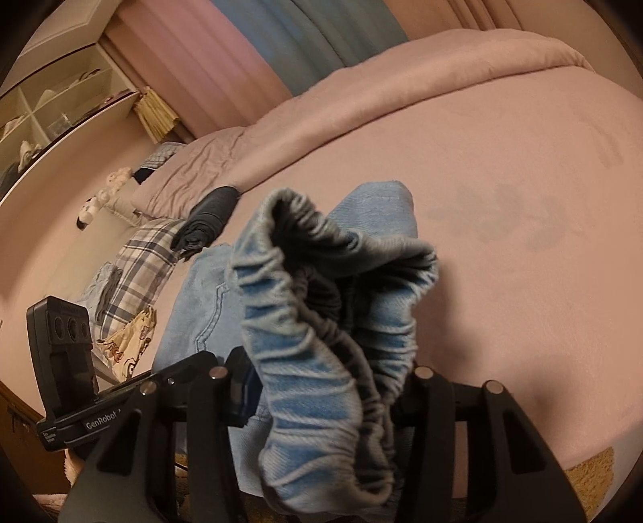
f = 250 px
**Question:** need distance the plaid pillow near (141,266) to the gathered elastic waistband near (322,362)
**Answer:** approx 0.906 m

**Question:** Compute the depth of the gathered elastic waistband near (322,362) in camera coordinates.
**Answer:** Approximately 0.062 m.

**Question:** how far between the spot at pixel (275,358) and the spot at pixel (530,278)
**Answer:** They're about 0.191 m apart.

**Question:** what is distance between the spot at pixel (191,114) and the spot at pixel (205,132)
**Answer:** About 0.190 m, straight-line.

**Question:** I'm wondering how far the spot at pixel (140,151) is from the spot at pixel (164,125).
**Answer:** My estimate is 0.272 m.

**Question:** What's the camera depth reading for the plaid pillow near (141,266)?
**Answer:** Somewhere near 0.702 m.

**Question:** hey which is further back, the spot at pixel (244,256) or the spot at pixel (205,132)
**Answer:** The spot at pixel (205,132) is farther.

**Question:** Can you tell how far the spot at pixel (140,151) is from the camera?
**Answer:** 1.309 m.

